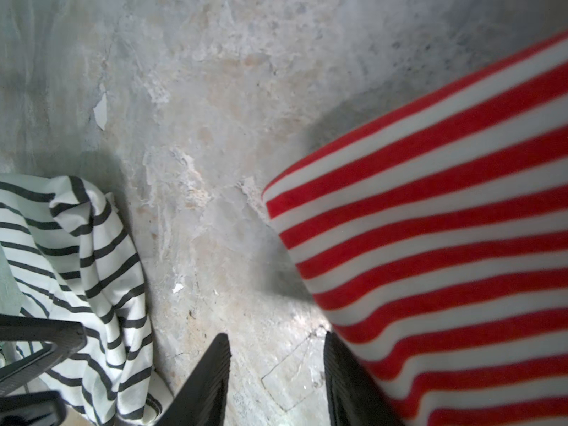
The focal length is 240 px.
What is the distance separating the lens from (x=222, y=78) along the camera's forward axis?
0.099 m

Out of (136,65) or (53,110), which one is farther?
(53,110)

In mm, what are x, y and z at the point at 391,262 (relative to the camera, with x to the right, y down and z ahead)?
(29, 13, 67)

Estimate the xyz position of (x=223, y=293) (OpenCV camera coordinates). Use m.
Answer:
(-0.031, 0.039, 0.124)

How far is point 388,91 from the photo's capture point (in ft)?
0.242

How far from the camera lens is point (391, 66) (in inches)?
2.84

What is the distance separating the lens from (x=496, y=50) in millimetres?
62

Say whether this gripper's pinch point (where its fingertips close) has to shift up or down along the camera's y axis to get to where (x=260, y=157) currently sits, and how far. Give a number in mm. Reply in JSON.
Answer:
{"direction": "up", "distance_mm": 71}

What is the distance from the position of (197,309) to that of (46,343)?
0.088 metres

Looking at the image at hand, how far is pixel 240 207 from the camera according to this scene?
0.356ft

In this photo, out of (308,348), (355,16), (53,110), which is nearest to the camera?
(355,16)

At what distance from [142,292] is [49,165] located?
139 mm

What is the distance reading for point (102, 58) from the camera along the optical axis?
0.133m

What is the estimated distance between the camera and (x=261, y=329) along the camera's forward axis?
4.63 inches

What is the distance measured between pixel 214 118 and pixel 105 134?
0.301 feet

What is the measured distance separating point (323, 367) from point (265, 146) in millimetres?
92

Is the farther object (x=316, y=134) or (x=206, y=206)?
(x=206, y=206)

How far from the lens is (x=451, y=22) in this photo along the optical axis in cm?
6.4

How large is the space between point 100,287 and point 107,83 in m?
0.115

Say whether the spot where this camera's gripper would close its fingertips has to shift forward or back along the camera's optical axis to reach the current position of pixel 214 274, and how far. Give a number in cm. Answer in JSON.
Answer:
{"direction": "forward", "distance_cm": 3.0}

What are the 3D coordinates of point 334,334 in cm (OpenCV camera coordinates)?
(1.8, 4.1, 8.8)

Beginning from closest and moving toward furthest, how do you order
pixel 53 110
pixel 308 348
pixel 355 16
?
pixel 355 16 < pixel 308 348 < pixel 53 110

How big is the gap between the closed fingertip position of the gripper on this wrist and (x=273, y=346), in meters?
0.024

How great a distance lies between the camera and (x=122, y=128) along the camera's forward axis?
137 mm

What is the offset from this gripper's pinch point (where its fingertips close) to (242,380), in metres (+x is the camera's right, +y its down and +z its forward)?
(-0.018, 0.037, 0.037)

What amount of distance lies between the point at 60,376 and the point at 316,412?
20.9cm

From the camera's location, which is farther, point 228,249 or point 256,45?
point 228,249
